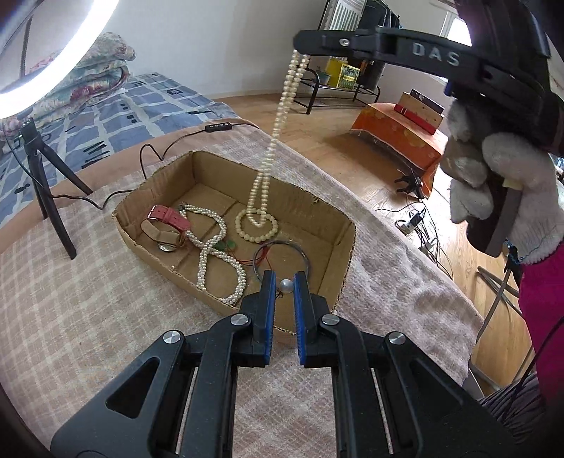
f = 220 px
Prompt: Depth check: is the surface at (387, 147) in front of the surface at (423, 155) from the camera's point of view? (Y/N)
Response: N

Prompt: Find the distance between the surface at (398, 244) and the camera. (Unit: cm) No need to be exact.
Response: Roughly 34 cm from the viewpoint.

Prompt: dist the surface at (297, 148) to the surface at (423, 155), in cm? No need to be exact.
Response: It comes to 88 cm.

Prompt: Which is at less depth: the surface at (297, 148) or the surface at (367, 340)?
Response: The surface at (367, 340).

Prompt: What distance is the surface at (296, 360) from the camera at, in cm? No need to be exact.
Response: Depth: 20 cm.

